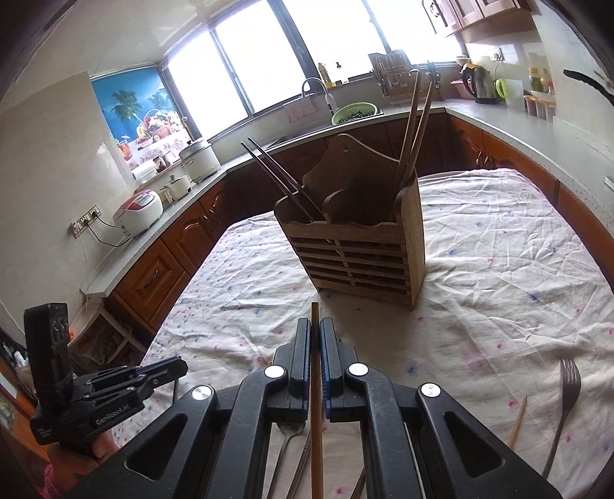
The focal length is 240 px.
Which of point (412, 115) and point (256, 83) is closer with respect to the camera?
point (412, 115)

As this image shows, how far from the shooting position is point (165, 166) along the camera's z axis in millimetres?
1569

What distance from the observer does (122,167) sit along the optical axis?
120.0 centimetres

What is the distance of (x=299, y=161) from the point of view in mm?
1341

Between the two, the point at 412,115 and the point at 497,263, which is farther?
the point at 497,263

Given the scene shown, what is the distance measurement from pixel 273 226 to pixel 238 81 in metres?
2.00

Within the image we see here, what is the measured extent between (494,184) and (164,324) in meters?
0.74

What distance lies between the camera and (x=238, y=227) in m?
0.64

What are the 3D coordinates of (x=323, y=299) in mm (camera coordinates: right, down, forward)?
(15, 49, 318)

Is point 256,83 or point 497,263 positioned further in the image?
point 256,83

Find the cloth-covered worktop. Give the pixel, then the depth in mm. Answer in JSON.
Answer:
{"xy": [499, 268], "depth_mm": 233}

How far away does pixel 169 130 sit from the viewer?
5.624ft

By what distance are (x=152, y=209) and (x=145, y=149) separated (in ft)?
3.08

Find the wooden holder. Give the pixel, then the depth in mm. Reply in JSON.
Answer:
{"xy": [356, 253], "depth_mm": 245}

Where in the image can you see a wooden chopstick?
[316, 423]

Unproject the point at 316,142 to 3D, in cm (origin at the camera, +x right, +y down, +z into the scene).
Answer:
(2.5, -69.1, 123.4)

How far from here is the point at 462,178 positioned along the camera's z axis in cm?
40.7

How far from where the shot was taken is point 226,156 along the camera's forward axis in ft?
6.63

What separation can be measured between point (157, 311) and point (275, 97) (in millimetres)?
1924

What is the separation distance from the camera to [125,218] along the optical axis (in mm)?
1008
